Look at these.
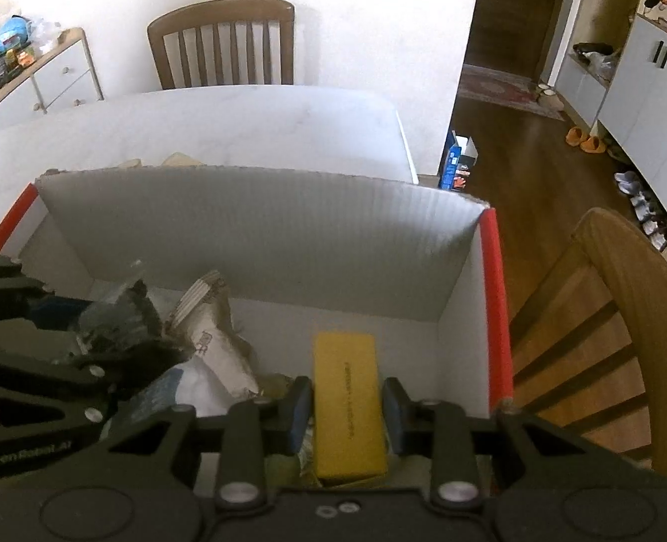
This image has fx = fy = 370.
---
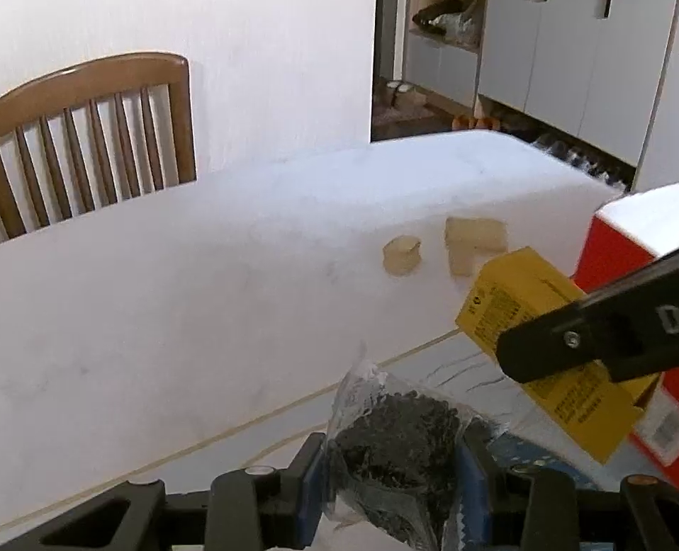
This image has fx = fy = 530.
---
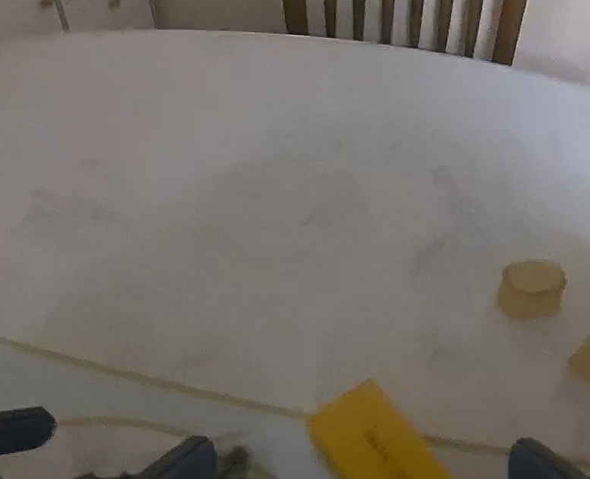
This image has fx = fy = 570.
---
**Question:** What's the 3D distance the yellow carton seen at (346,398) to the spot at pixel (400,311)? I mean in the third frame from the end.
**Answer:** 10.9 centimetres

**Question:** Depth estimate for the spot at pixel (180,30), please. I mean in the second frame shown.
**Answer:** 102.3 centimetres

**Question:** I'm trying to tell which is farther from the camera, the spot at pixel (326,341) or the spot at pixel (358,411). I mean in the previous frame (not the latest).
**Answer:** The spot at pixel (326,341)

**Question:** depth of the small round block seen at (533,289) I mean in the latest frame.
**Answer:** 24.4 centimetres

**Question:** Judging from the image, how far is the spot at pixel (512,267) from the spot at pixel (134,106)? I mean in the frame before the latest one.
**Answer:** 103.5 centimetres

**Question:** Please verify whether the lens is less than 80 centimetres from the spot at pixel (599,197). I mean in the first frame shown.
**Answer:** Nope

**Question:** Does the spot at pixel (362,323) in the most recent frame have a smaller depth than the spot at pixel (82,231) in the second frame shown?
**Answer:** Yep

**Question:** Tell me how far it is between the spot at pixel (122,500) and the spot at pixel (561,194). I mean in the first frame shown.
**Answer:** 194.5 centimetres

